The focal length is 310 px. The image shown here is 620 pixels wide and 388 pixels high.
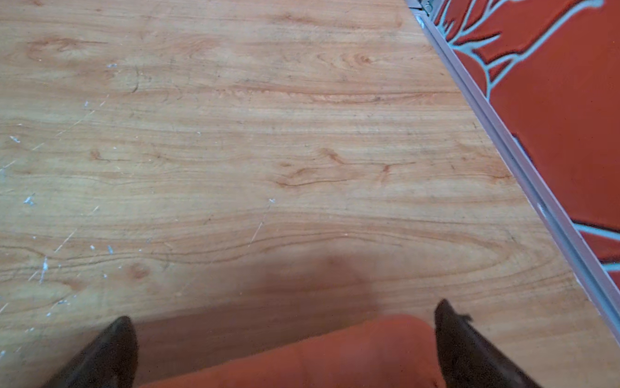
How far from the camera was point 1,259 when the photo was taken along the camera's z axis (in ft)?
0.507

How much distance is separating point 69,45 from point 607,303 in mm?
446

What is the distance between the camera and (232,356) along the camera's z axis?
0.157 metres

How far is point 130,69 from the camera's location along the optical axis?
0.243 metres

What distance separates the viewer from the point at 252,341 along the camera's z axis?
0.530 ft

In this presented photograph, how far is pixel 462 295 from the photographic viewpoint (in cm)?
19.6

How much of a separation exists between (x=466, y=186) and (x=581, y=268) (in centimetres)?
8.8

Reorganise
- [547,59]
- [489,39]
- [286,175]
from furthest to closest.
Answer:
1. [489,39]
2. [547,59]
3. [286,175]

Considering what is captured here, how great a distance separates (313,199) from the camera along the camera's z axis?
20.9 cm

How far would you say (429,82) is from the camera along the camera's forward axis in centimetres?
30.8

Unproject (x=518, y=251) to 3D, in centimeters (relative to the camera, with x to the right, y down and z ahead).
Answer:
(13.5, 3.3, 22.1)

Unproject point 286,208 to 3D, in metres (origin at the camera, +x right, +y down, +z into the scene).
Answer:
(-0.016, 0.008, 0.201)

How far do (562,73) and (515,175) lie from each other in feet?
0.340

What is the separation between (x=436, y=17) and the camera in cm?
43.4

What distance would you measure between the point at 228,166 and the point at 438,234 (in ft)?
0.475

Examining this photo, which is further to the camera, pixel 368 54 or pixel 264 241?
pixel 368 54

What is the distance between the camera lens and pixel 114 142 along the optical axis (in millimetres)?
203

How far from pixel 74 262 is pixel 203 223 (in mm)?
68

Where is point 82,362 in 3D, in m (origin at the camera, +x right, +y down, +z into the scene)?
(-0.055, 0.038, 0.077)

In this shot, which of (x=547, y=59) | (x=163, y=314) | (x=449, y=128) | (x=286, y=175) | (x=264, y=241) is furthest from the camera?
(x=547, y=59)

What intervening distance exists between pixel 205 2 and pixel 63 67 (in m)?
0.159

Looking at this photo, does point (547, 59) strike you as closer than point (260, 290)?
No

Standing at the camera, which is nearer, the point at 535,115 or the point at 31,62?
the point at 31,62
